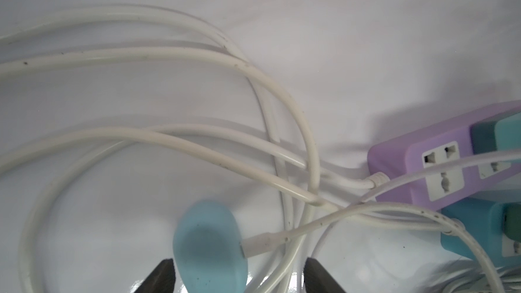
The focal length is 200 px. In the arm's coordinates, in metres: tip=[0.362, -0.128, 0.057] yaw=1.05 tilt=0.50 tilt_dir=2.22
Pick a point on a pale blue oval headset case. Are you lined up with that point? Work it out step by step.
Pale blue oval headset case: pixel (211, 256)
Spot straight below the gripper: (233, 253)
Offset right in the image ≈ -0.013 m
Offset up in the image ≈ 0.001 m
Image right, in the arm's axes = (cos(yaw), sin(yaw)) = (cos(1.05), sin(1.05)) = (0.498, 0.867)
Image up, in the arm's axes = (-sin(yaw), cos(yaw)) = (-0.867, 0.498)
Move = offset right × image right + offset up × image up = -0.013 × (0.498, 0.867) + 0.001 × (-0.867, 0.498) = (-0.007, -0.011) m
Target = tip + move = (0.362, -0.128) + (-0.007, -0.011) = (0.355, -0.139) m
Length of the move = √((-0.007)² + (-0.011)²) = 0.013 m
Lined up (within 0.02 m)? 0.013 < 0.02, so yes
